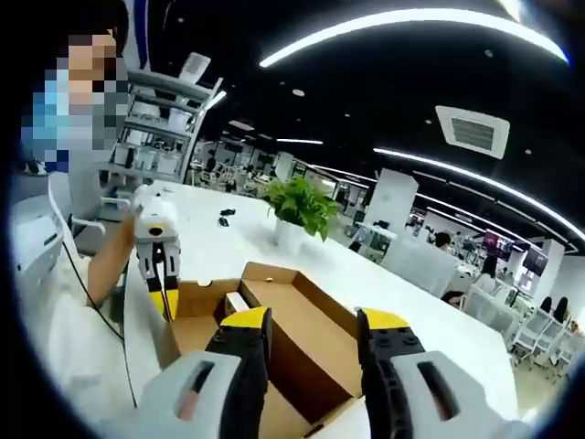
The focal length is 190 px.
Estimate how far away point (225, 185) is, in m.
5.004
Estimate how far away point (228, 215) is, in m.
1.059
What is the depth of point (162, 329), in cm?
22.0
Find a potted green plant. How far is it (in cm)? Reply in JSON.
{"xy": [303, 209], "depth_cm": 80.4}
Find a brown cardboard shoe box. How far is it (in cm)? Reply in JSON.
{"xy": [313, 368], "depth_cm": 21.5}
